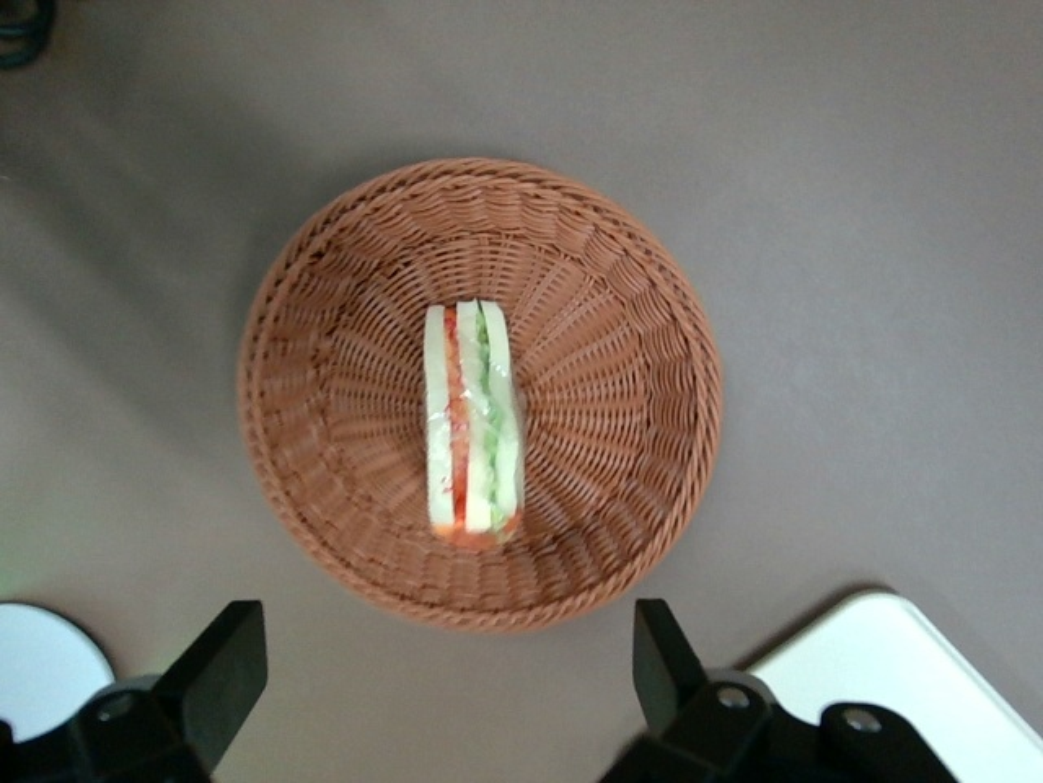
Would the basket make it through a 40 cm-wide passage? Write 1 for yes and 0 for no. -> 1
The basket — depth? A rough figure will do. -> The range from the camera to the basket is 40 cm.
